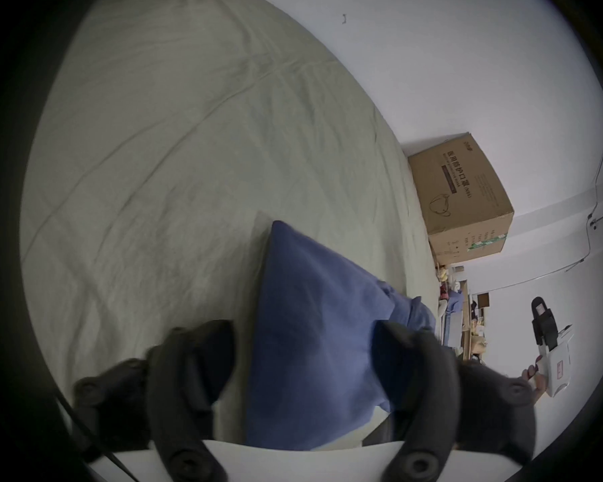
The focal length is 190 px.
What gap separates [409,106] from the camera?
0.743m

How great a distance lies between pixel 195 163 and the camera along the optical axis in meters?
0.106

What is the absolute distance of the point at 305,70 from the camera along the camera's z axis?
10.64 inches

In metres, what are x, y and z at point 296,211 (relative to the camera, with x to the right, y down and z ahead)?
(-0.005, -0.026, 0.165)

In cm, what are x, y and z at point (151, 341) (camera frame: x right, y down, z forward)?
(-7.5, 5.1, 6.7)

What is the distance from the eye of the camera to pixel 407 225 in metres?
0.470

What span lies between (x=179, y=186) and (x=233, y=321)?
88mm

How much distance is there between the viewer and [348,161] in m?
0.274

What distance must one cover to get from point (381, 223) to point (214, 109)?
0.965ft

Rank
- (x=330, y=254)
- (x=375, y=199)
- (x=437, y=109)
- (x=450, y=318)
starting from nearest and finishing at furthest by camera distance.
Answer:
1. (x=330, y=254)
2. (x=375, y=199)
3. (x=437, y=109)
4. (x=450, y=318)

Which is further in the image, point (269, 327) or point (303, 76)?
point (303, 76)

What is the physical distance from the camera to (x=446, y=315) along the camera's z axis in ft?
2.869

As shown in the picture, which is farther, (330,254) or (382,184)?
(382,184)

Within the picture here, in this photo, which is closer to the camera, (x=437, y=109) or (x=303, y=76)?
(x=303, y=76)

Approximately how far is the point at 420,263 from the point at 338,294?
1.685ft

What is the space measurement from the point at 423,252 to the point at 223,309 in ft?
2.293

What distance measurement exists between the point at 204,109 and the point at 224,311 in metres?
0.151

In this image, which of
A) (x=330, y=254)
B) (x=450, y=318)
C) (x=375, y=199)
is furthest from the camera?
(x=450, y=318)

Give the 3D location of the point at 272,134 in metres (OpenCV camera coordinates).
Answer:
(-0.029, -0.103, 0.165)

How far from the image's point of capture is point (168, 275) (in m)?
0.084

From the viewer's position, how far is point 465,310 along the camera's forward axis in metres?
1.226

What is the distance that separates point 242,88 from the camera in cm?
14.8
